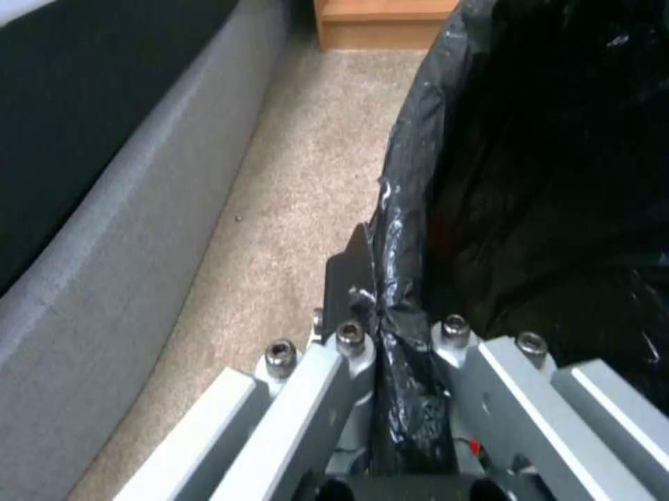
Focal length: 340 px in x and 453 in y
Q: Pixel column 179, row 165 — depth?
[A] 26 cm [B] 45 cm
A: [B]
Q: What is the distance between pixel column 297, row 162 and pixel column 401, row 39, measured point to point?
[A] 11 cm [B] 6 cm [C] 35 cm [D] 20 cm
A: [C]
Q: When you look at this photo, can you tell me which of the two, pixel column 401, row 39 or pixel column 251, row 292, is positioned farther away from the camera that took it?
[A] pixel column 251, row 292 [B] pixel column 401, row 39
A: [B]
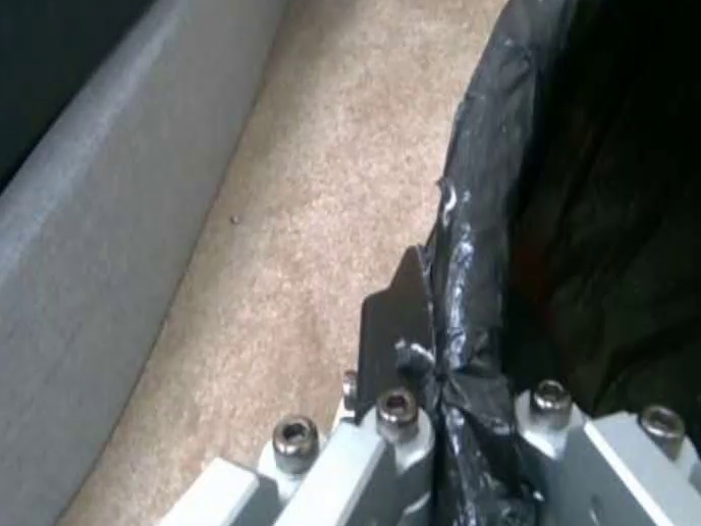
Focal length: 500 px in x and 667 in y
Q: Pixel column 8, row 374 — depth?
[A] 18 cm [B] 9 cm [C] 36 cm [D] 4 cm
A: [C]
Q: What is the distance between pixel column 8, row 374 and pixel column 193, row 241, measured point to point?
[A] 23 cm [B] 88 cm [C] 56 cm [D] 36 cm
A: [A]
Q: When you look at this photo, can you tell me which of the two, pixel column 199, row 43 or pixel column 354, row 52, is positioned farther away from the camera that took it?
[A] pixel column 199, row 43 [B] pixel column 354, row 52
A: [B]
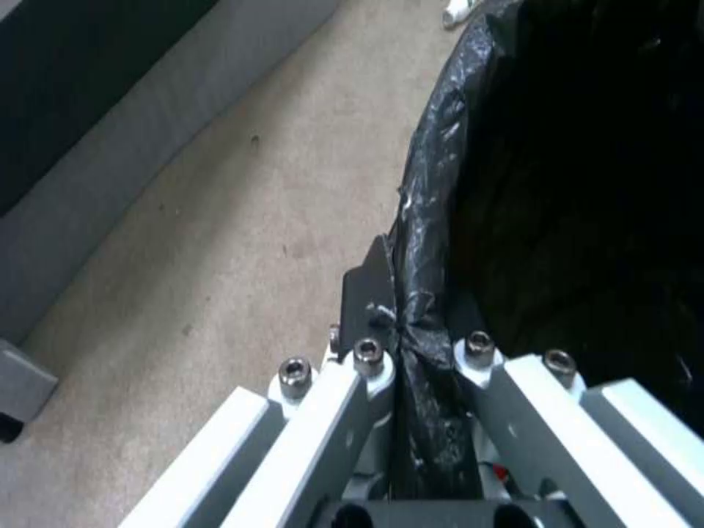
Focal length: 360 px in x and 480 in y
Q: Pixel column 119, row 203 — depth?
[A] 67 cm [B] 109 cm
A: [A]
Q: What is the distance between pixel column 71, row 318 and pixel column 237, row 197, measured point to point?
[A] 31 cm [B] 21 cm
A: [A]
